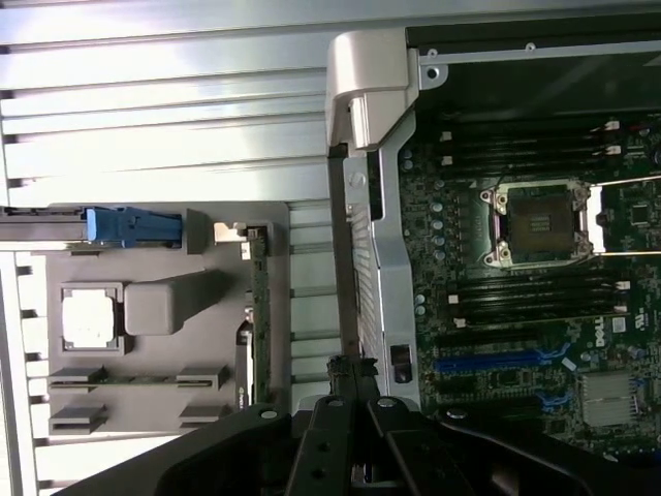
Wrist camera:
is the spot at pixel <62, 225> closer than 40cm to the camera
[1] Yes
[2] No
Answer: [1]
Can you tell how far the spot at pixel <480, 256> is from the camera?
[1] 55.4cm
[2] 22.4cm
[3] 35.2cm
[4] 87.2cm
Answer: [3]
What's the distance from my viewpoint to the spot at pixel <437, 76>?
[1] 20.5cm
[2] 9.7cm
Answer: [1]
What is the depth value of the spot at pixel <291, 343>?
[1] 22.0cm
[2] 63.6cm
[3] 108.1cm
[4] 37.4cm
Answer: [4]
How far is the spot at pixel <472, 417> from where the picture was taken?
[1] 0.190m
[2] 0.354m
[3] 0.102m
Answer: [3]
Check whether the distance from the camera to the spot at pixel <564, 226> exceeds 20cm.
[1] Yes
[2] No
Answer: [1]
